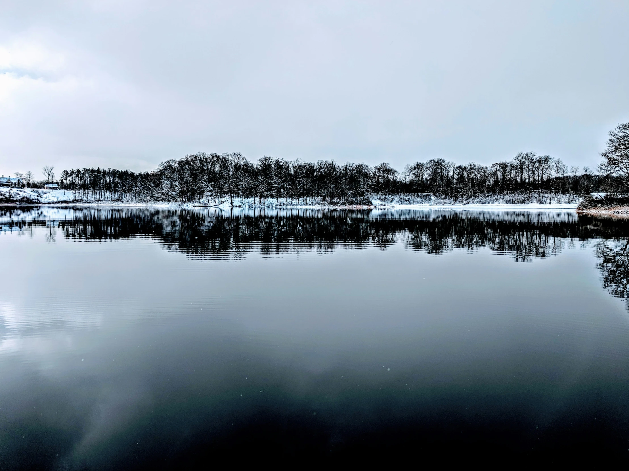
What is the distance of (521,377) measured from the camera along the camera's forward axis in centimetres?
632

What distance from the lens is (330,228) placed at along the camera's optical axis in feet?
119

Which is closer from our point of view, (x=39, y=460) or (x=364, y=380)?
(x=39, y=460)

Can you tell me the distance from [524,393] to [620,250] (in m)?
19.9

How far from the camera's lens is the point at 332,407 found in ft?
18.0

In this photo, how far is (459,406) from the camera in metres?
5.45

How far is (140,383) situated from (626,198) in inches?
3146

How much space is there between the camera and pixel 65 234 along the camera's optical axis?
29.9 metres

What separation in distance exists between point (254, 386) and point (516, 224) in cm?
4155

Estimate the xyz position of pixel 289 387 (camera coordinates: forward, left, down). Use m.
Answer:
(5.97, 0.41, 2.48)

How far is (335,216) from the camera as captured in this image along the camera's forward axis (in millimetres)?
58906

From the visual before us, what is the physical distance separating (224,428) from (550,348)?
21.6 ft

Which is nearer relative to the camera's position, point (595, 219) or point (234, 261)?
point (234, 261)

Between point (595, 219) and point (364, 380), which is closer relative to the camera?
point (364, 380)

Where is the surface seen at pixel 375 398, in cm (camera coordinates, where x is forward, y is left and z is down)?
(566, -94, 252)

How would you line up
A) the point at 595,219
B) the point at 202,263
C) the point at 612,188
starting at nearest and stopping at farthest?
the point at 202,263, the point at 595,219, the point at 612,188

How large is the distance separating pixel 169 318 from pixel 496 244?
70.0ft

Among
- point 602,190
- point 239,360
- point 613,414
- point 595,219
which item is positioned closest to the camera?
point 613,414

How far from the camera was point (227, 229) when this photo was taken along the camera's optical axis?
3506 centimetres

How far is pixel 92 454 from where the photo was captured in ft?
15.1

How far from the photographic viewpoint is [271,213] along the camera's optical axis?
70.1 m

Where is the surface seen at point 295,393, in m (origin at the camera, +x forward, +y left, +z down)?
(5.82, 0.30, 2.51)

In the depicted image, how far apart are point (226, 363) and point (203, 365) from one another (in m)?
0.42
